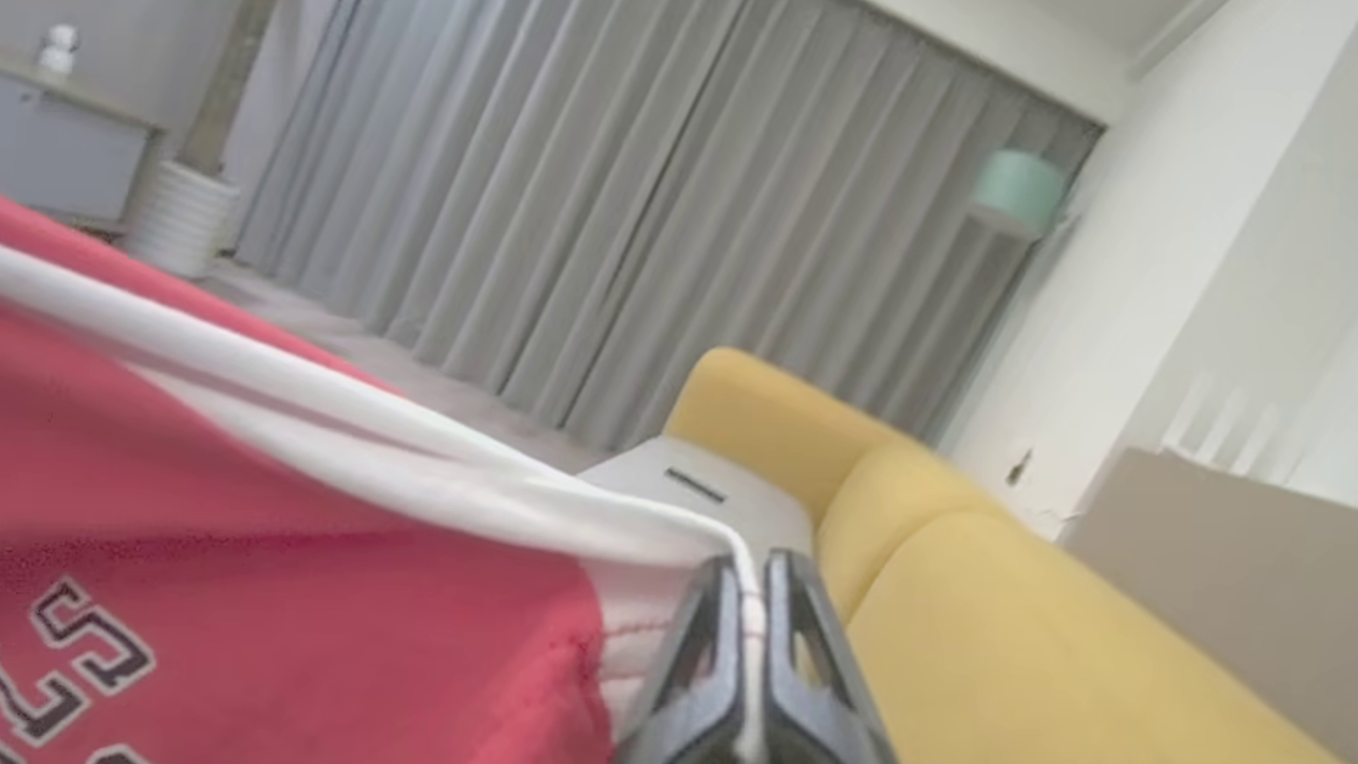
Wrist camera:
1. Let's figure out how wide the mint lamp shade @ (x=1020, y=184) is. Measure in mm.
291
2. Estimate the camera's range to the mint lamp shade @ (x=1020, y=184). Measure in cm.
286.0
